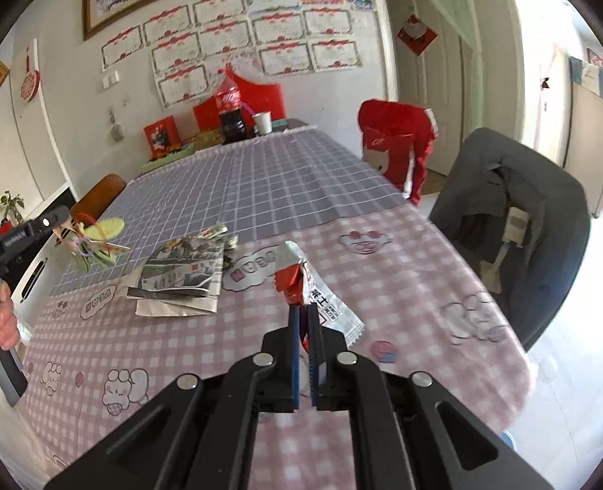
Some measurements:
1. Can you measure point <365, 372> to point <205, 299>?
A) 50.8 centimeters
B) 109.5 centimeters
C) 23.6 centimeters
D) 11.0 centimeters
C)
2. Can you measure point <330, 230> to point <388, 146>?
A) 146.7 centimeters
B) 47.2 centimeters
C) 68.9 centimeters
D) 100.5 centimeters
C)
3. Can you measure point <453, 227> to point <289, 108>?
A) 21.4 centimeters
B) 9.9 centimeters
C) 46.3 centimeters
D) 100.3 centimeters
D)
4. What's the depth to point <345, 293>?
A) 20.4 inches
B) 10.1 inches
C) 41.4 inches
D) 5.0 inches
B)
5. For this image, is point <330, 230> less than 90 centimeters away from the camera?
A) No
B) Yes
B)
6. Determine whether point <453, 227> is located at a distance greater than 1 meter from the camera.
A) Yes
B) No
B)
